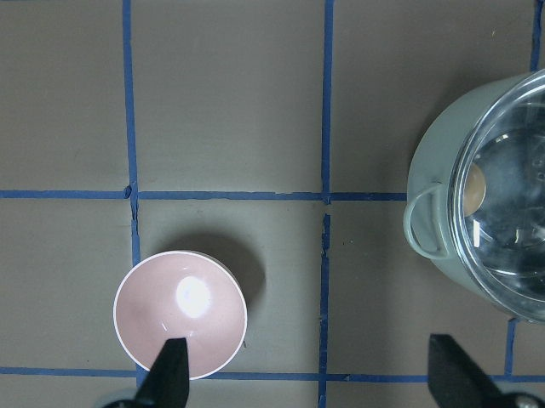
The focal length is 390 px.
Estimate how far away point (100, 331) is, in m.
0.515
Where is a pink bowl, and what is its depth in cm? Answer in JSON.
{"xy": [179, 293], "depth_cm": 49.9}
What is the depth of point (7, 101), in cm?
48.3
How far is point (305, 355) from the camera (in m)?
0.512
